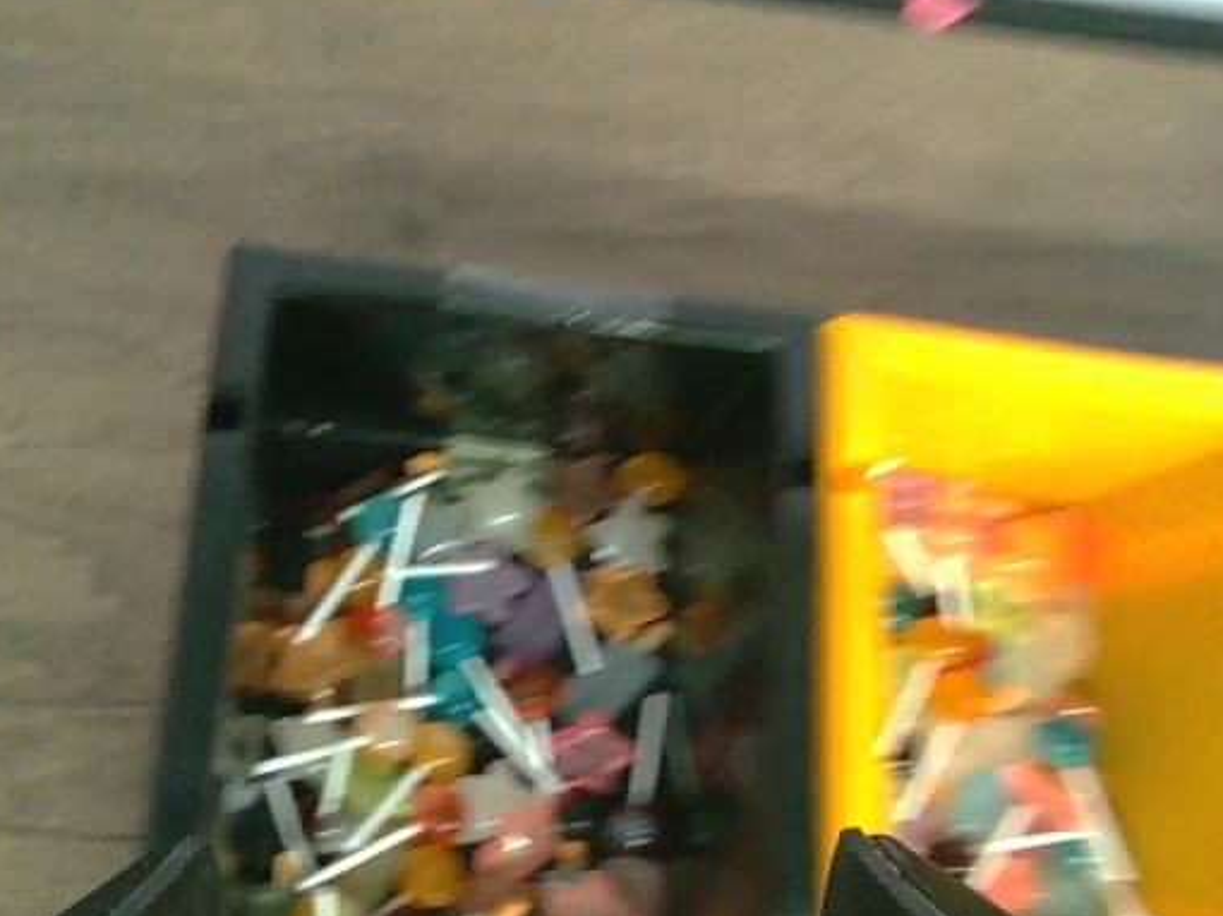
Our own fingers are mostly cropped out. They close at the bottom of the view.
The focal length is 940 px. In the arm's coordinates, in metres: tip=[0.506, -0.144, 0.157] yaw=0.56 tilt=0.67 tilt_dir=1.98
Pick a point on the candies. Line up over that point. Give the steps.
Candies: at (466, 737)
Going straight down, the gripper lands at: (462, 820)
Offset right in the picture ≈ 0.001 m
Offset up in the picture ≈ 0.019 m
Picture right, in the arm's axes = (cos(yaw), sin(yaw)) = (cos(0.56), sin(0.56)) = (0.847, 0.531)
Picture up, in the arm's axes = (-sin(yaw), cos(yaw)) = (-0.531, 0.847)
Move = offset right × picture right + offset up × picture up = 0.001 × (0.847, 0.531) + 0.019 × (-0.531, 0.847) = (-0.009, 0.017) m
New position = tip + move = (0.506, -0.144) + (-0.009, 0.017) = (0.497, -0.127) m
Length of the move = √((-0.009)² + 0.017²) = 0.019 m
Lined up before the move (within 0.02 m)? 0.019 < 0.02, so yes
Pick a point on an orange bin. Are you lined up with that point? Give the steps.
Orange bin: at (1212, 571)
Going straight down, the gripper lands at: (462, 820)
Offset right in the picture ≈ 0.177 m
Offset up in the picture ≈ 0.057 m
Picture right, in the arm's axes = (cos(yaw), sin(yaw)) = (cos(0.56), sin(0.56)) = (0.847, 0.531)
Picture up, in the arm's axes = (-sin(yaw), cos(yaw)) = (-0.531, 0.847)
Move = offset right × picture right + offset up × picture up = 0.177 × (0.847, 0.531) + 0.057 × (-0.531, 0.847) = (0.120, 0.142) m
New position = tip + move = (0.506, -0.144) + (0.120, 0.142) = (0.626, -0.002) m
Length of the move = √(0.120² + 0.142²) = 0.186 m
Lined up (within 0.02 m)? 0.186 ≥ 0.02, so no
